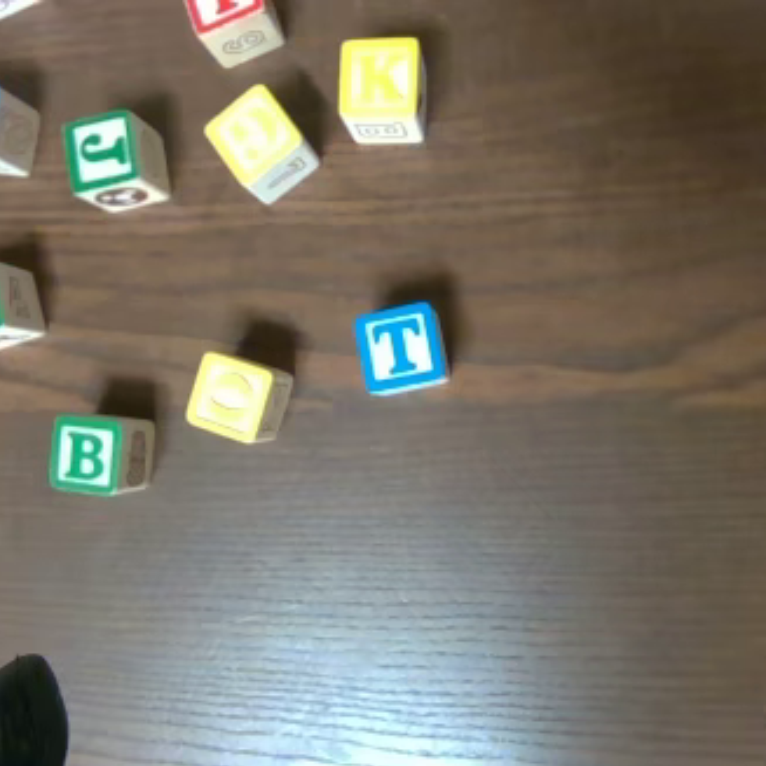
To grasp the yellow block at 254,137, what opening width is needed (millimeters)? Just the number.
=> 29
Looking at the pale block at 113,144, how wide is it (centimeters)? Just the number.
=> 4.0
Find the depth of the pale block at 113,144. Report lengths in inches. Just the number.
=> 12.0
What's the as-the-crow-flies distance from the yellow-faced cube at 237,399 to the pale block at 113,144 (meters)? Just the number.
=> 0.116
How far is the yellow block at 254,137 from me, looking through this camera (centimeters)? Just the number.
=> 29.7
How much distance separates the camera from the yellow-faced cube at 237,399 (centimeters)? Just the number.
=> 29.9
